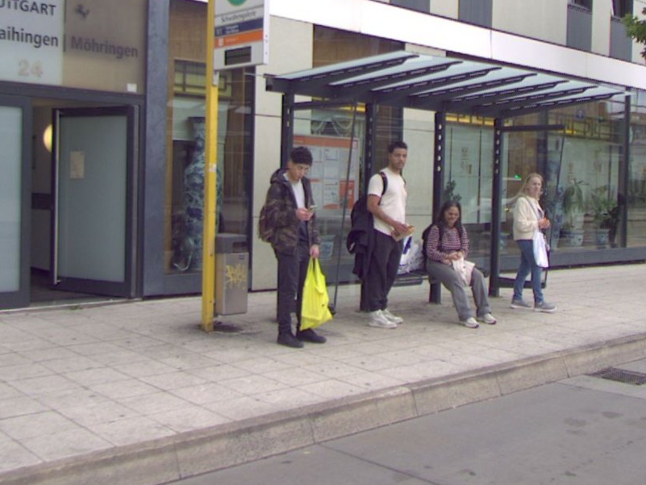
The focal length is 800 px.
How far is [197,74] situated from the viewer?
9694 mm

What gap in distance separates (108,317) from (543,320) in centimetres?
451

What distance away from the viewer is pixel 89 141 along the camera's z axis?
9.04m

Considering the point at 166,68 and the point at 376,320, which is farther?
the point at 166,68

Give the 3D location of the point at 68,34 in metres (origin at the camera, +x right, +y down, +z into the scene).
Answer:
(-2.66, -2.10, 8.15)

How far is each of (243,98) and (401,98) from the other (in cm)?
216

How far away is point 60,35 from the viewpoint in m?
8.08

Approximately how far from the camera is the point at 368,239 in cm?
786

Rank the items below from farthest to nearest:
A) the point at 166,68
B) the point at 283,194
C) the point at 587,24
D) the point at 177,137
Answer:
the point at 587,24, the point at 177,137, the point at 166,68, the point at 283,194

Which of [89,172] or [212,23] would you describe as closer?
[212,23]

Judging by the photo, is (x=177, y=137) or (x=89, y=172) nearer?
(x=89, y=172)

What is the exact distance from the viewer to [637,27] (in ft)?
53.1

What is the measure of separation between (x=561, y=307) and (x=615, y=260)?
24.5ft

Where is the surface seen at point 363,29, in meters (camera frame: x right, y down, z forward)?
(0.54, -2.85, 10.99)

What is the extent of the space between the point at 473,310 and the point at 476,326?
244mm

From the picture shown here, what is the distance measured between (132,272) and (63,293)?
92 centimetres

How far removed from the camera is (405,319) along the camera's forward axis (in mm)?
8275

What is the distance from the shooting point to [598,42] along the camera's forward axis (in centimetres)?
1522

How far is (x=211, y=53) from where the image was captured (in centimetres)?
719

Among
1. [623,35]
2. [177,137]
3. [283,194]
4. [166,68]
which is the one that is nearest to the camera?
[283,194]

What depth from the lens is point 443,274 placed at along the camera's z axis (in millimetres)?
8616

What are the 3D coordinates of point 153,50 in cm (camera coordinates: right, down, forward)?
(-190, -206, 878)

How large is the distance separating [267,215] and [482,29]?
7.26 meters
